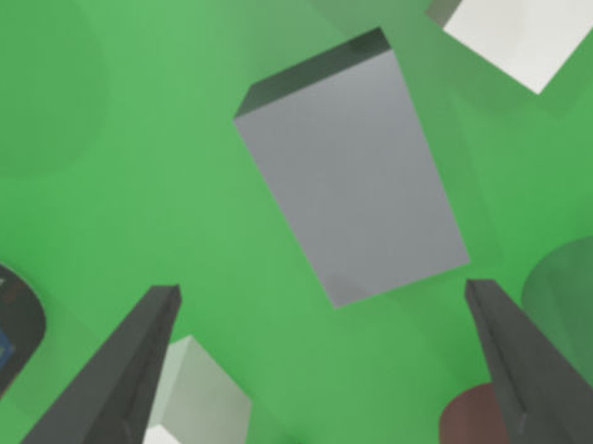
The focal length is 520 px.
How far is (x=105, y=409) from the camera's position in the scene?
0.077 meters

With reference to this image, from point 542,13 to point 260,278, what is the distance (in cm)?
15.4

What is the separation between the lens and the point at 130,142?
210 mm

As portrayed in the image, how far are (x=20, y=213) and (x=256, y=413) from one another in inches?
6.04

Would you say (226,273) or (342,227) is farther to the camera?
(226,273)

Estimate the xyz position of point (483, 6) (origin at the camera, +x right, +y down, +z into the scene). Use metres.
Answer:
(0.053, -0.061, 0.144)

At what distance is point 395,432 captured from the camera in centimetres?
28.4

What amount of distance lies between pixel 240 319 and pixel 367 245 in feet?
0.323

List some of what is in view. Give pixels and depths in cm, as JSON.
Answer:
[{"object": "block", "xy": [352, 170], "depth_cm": 16.3}, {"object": "cube", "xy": [196, 402], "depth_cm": 23.7}]

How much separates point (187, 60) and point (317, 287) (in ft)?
0.369

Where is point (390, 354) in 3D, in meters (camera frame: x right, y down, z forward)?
(0.047, 0.066, 0.257)

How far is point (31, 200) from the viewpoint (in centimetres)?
22.5

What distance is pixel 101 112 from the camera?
205 millimetres

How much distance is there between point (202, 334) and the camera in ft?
0.842

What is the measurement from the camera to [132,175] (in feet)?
0.711

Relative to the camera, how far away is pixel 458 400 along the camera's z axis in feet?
0.865
